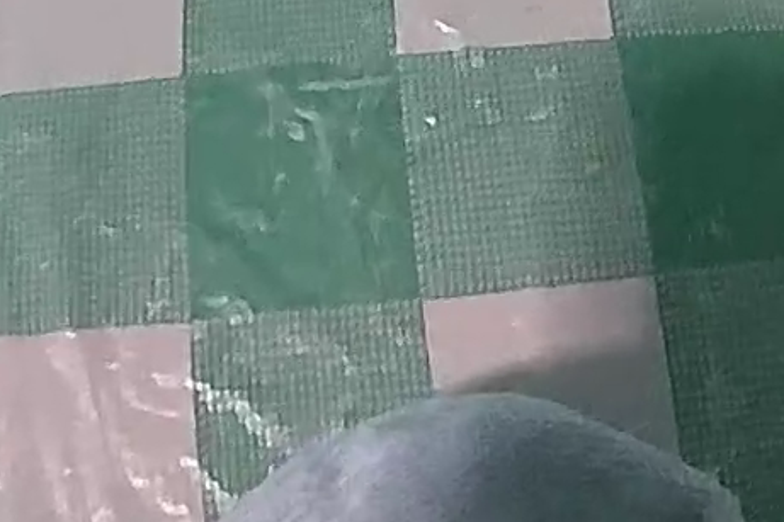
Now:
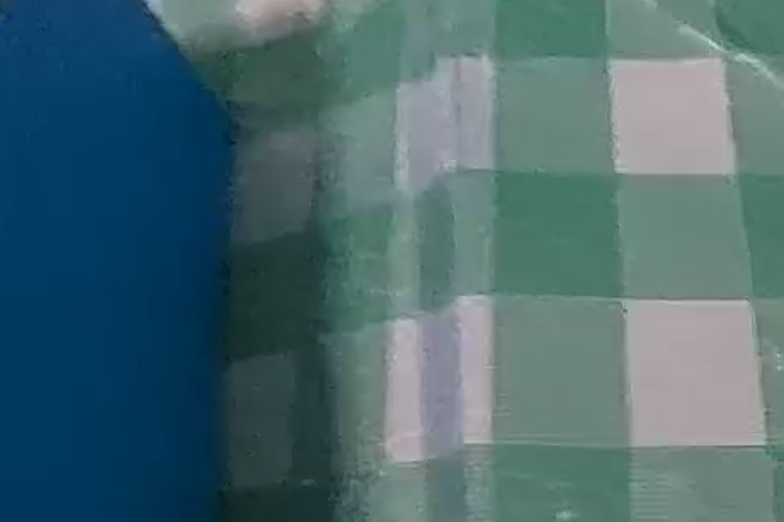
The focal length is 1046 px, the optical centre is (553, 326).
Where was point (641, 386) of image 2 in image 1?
[6, 7]
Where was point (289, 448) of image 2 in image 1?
out of view
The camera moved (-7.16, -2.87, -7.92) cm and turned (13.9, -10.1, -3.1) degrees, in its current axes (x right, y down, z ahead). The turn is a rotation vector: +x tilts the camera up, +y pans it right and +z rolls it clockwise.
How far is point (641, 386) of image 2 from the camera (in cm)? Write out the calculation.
Same point in image 1: (6, 7)
Lens distortion: too large to triangulate
Depth by eye ~ 23.0 cm
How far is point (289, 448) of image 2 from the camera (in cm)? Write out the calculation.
Same point in image 1: out of view, so can't triangulate
Depth by eye ~ 25.0 cm
